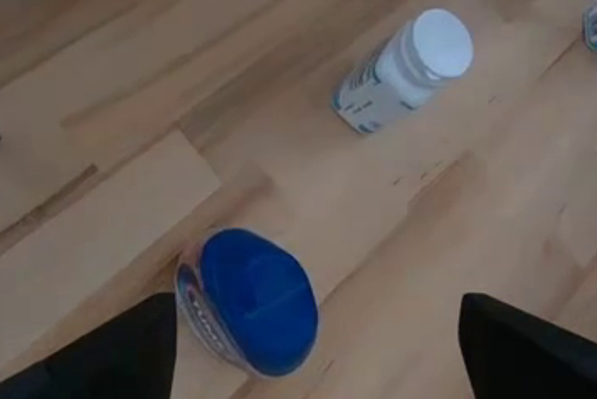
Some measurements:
(1) what's the in-plane offset to the white-capped white bottle at (x=427, y=54) from the tool tip's line
(1) right 6.8 cm and up 4.3 cm
(2) left 6.8 cm and up 4.3 cm
(3) left 6.8 cm and down 4.3 cm
(4) right 6.8 cm and down 4.3 cm
Solution: (1) right 6.8 cm and up 4.3 cm
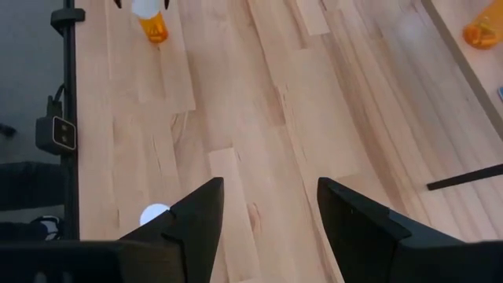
(2) what's the in-plane offset to the orange bottle at (x=482, y=32) from the tool tip's line
(1) right 25.0 cm and down 7.2 cm
(2) left 25.0 cm and up 7.2 cm
(3) left 25.0 cm and down 7.2 cm
(4) right 25.0 cm and up 7.2 cm
Solution: (4) right 25.0 cm and up 7.2 cm
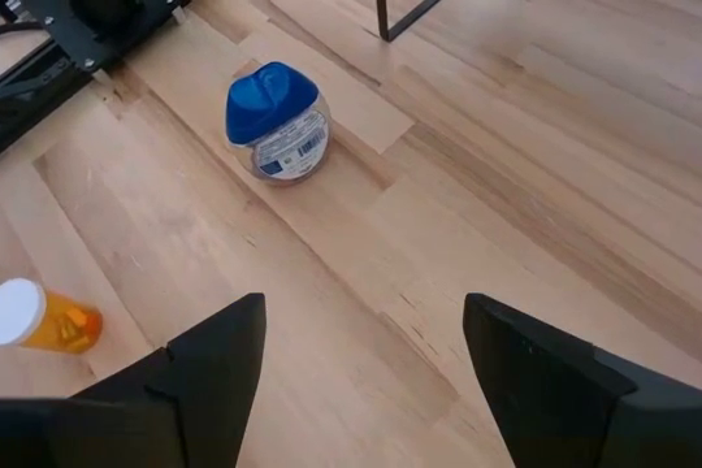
(3) what's the in-plane offset to the blue-topped bottle from the tool tip's line
(1) right 4.5 cm and up 4.0 cm
(2) right 4.5 cm and down 4.0 cm
(3) left 4.5 cm and down 4.0 cm
(4) left 4.5 cm and up 4.0 cm
Solution: (4) left 4.5 cm and up 4.0 cm
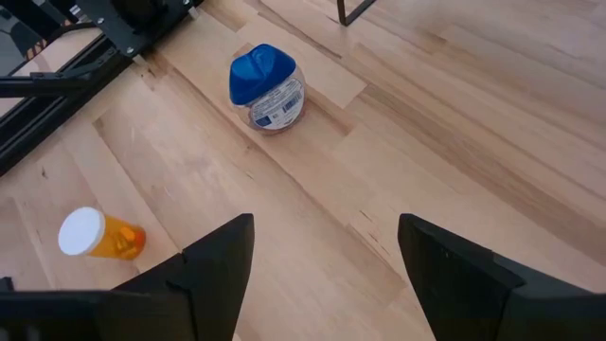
(4) what's the in-plane offset to the blue-topped bottle from the tool tip's line
(1) right 4.0 cm and up 4.1 cm
(2) right 4.0 cm and down 4.1 cm
(3) left 4.0 cm and down 4.1 cm
(4) left 4.0 cm and up 4.1 cm
Solution: (4) left 4.0 cm and up 4.1 cm
